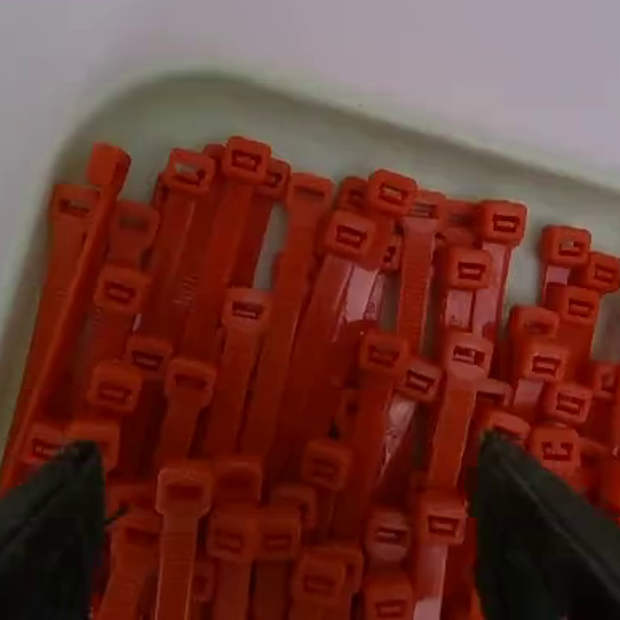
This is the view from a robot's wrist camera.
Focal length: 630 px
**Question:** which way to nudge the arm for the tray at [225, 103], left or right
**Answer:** left

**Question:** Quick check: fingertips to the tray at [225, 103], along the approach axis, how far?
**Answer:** around 0.058m

